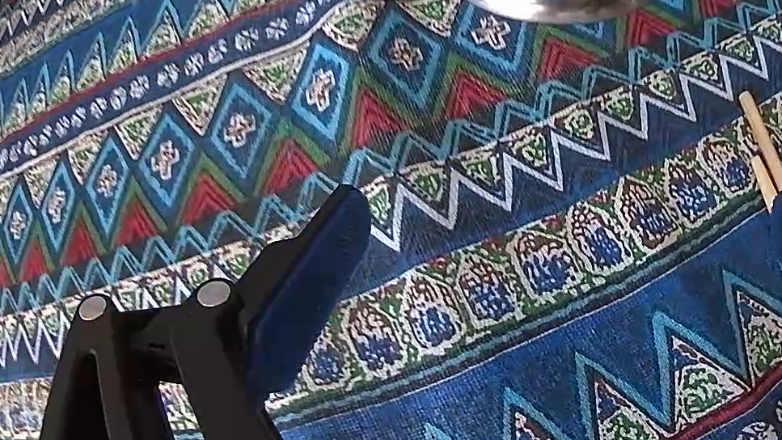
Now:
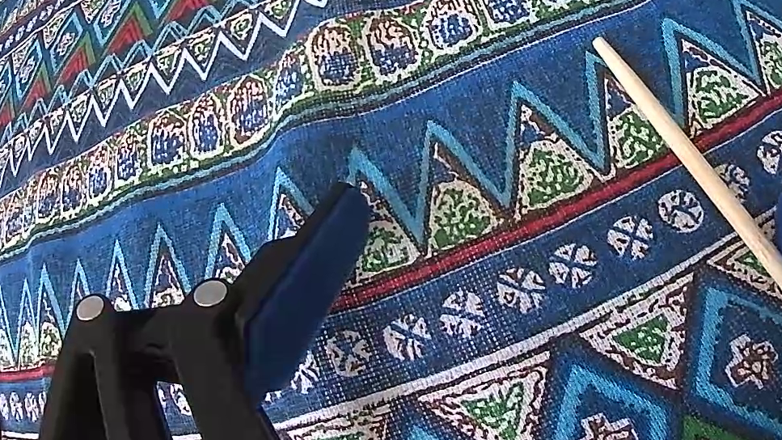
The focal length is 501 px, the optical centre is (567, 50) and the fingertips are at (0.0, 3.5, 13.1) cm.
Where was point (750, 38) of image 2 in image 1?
[737, 325]
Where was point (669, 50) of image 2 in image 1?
[659, 348]
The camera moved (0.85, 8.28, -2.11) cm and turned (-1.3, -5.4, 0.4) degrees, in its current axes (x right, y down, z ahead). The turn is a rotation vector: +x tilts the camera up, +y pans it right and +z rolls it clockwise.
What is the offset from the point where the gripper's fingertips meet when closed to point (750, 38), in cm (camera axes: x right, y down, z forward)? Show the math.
In image 1: (737, 325)
Lens distortion: too large to triangulate
Depth by eye ≈ 14.6 cm
Right of the camera ≈ 5.6 cm
Down from the camera ≈ -0.4 cm
Offset = (right, down, depth) - fingertips = (5.6, -0.4, 14.6) - (0.0, 3.5, 13.1) = (5.6, -3.9, 1.5) cm
Between the fingers? no
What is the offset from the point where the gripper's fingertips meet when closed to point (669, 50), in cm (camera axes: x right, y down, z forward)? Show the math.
In image 1: (659, 348)
Lens distortion: too large to triangulate
Depth by eye ≈ 14.4 cm
Right of the camera = (x - centre x) × depth / focal length = (669 - 567) × 14.4 / 501 = 2.9 cm
Down from the camera = (y - centre y) × depth / focal length = (50 - 50) × 14.4 / 501 = 0.0 cm
Offset = (right, down, depth) - fingertips = (2.9, 0.0, 14.4) - (0.0, 3.5, 13.1) = (2.9, -3.5, 1.3) cm
Between the fingers? no
